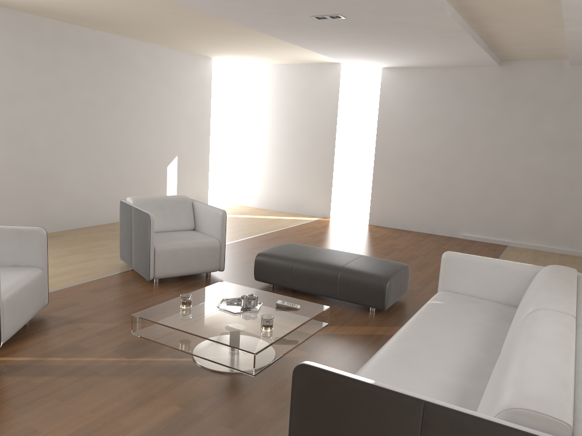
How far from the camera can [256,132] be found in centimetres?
920

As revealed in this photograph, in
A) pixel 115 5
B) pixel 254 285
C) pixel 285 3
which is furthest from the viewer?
pixel 115 5

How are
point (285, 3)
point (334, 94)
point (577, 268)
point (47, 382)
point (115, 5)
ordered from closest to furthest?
point (47, 382), point (285, 3), point (115, 5), point (577, 268), point (334, 94)

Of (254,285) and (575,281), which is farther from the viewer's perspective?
(254,285)

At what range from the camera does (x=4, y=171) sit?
5.76 m

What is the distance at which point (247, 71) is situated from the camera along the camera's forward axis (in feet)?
30.0

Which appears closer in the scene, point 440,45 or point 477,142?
point 440,45

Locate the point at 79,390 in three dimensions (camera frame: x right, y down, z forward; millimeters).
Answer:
(-1142, 933, 2718)

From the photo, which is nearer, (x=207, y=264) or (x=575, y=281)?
(x=575, y=281)

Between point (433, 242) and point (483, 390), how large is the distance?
16.7 feet

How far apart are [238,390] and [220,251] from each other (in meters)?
2.18

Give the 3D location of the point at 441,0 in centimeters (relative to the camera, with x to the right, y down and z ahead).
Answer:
(121, -175, 406)

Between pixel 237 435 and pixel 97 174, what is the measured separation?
5328 mm

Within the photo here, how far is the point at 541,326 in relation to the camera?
6.92 feet

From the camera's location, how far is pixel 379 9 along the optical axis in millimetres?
4288

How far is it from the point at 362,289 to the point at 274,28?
2982 millimetres

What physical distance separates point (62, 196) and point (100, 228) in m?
0.65

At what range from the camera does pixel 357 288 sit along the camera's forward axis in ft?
13.6

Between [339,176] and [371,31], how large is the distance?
3738 mm

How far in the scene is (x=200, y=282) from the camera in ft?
15.5

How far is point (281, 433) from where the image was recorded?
96.2 inches

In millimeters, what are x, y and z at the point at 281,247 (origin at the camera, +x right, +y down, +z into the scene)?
(-90, 281, 4831)

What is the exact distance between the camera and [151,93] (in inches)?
297
